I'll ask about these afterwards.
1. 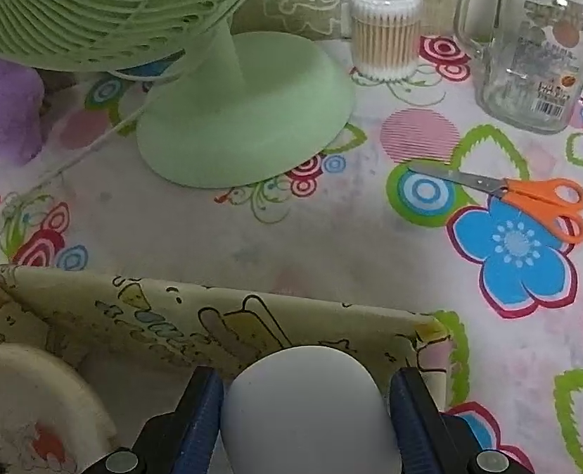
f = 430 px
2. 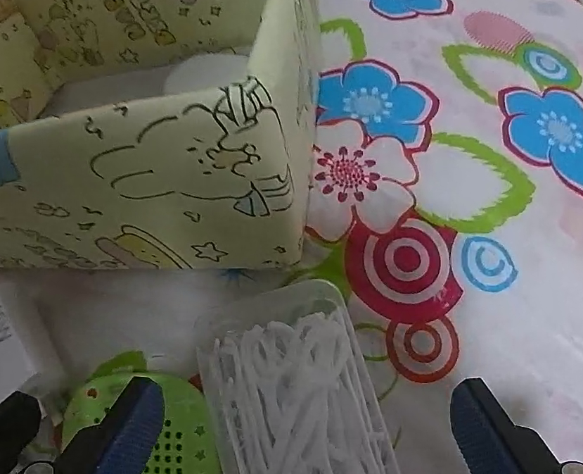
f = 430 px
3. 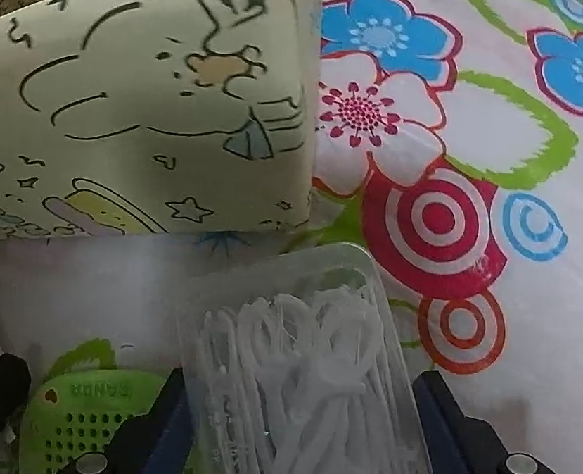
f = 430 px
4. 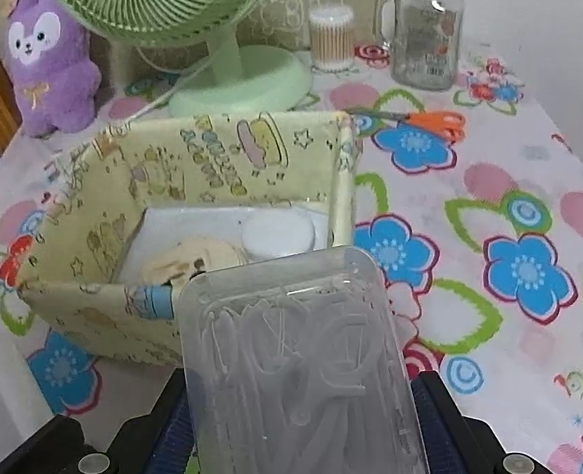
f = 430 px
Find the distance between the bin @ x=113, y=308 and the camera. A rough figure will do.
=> roughly 0.21 meters
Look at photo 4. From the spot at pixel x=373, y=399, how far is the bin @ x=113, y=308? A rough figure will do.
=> roughly 0.16 meters
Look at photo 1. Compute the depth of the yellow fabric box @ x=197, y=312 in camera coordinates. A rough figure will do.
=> roughly 0.14 meters
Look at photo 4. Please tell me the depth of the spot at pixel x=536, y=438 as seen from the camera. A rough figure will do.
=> roughly 0.22 meters
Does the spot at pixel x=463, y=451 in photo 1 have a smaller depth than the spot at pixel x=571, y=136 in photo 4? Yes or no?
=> yes
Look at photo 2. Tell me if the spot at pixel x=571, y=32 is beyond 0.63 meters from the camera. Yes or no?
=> no
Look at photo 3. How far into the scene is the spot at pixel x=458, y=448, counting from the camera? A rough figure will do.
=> roughly 0.08 meters
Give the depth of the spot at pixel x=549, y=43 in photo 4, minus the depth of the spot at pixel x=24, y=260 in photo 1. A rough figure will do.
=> 0.27 meters
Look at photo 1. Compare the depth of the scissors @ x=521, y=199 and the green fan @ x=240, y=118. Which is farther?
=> the green fan
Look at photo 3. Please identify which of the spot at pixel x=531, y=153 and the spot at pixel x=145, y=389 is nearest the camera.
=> the spot at pixel x=145, y=389
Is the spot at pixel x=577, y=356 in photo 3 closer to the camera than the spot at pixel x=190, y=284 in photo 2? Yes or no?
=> yes
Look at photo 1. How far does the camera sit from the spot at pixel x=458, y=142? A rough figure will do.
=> roughly 0.29 meters
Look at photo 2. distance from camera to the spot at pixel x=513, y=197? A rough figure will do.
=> roughly 0.19 meters
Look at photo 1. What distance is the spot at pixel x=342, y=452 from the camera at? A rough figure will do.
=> roughly 0.10 meters
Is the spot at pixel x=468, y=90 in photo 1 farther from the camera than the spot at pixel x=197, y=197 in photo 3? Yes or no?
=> yes
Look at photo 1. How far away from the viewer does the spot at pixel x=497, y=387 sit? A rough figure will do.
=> roughly 0.20 meters
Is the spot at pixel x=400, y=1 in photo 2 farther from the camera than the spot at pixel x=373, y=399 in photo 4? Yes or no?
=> yes
